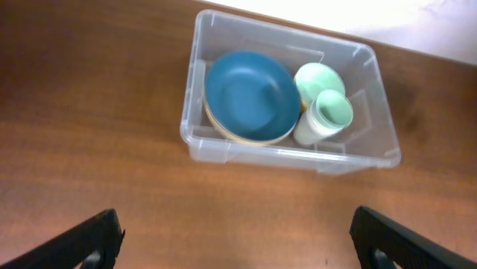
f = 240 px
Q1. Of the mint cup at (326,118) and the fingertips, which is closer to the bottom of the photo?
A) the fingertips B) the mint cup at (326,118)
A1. A)

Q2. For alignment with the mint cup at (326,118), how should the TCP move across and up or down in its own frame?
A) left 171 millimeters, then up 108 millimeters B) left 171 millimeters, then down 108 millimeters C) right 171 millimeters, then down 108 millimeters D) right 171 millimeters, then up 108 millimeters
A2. C)

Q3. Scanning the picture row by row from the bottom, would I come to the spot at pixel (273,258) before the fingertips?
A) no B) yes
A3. B)

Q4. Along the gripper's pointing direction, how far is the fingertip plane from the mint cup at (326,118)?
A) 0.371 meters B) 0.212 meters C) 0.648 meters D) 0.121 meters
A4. A)

